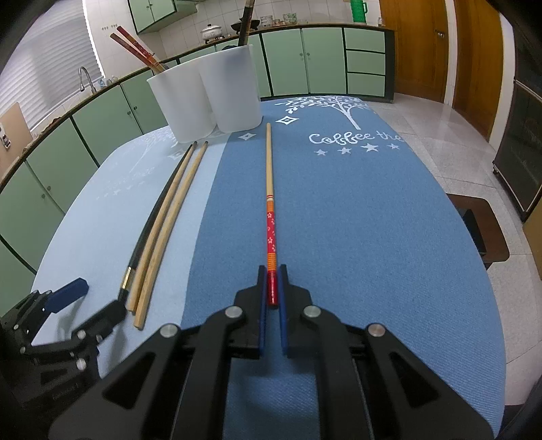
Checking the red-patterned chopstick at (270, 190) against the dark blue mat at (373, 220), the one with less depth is the dark blue mat.
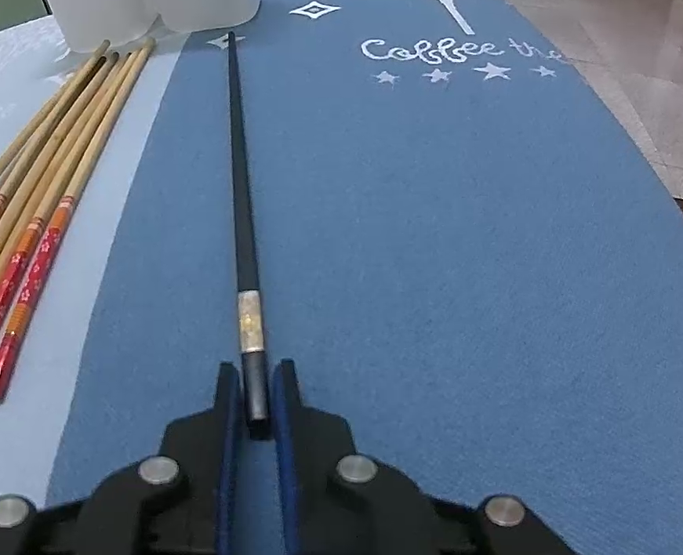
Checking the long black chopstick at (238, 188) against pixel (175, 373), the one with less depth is pixel (175, 373).
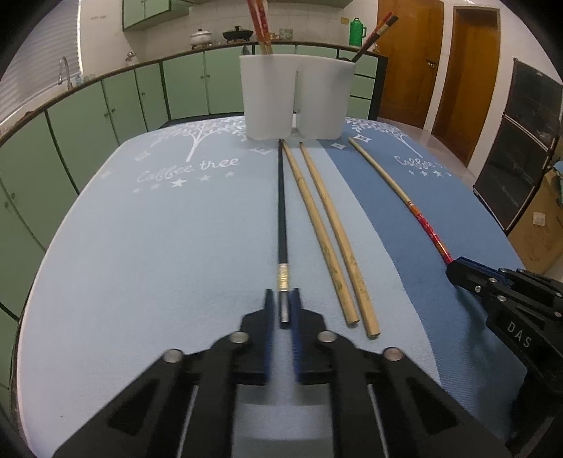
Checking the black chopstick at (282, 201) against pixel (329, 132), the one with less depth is the black chopstick at (282, 201).
